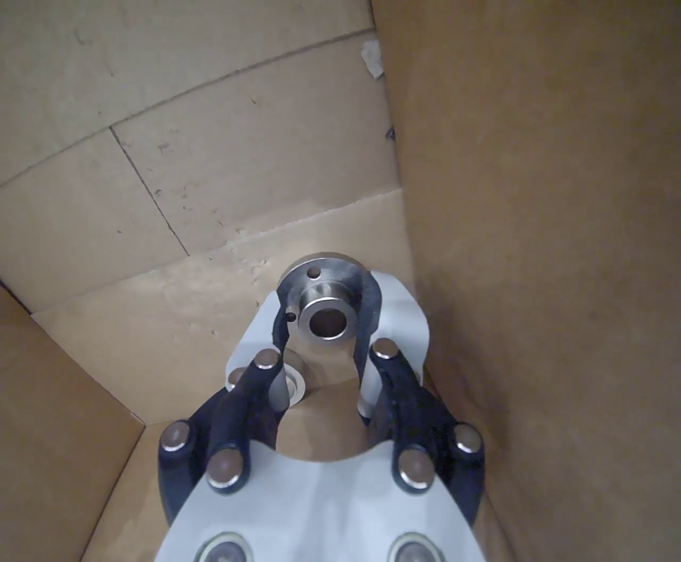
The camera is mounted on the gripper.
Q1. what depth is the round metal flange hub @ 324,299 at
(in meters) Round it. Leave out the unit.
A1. 0.12

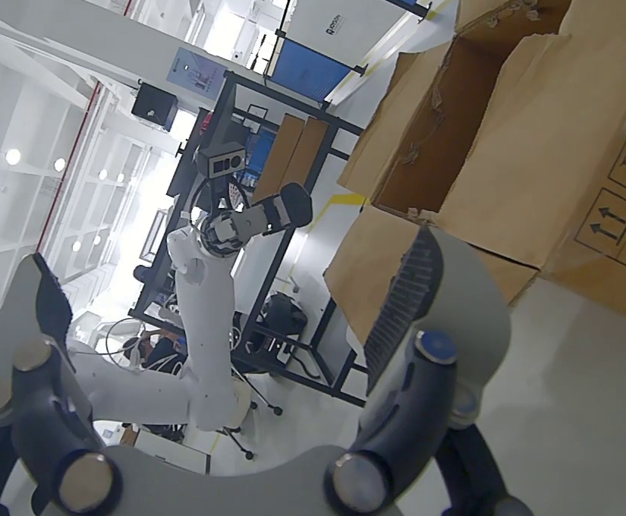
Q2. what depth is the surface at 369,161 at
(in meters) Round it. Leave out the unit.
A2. 0.58

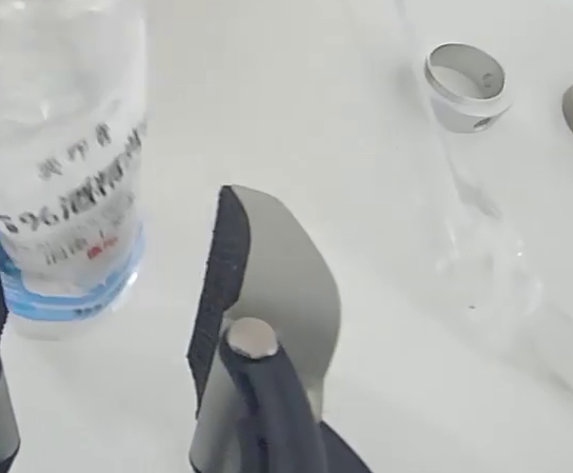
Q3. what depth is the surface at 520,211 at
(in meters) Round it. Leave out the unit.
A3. 0.26

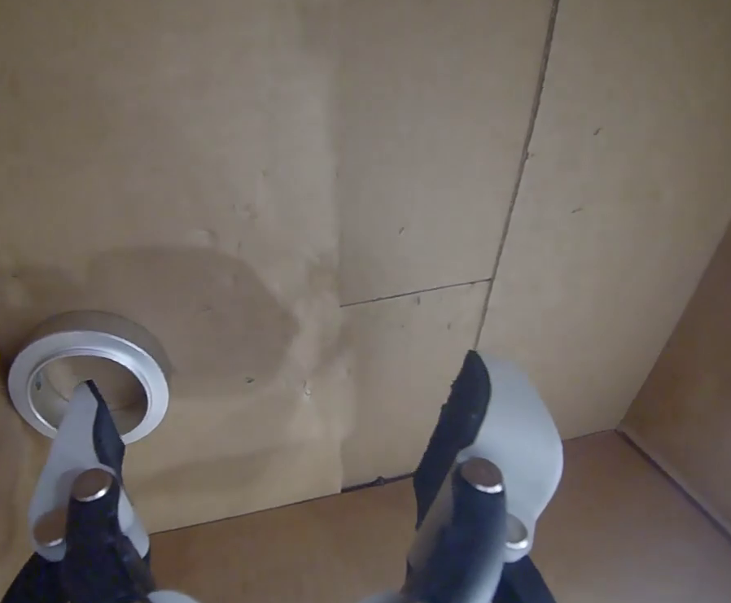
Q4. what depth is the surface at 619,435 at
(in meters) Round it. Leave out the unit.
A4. 0.24

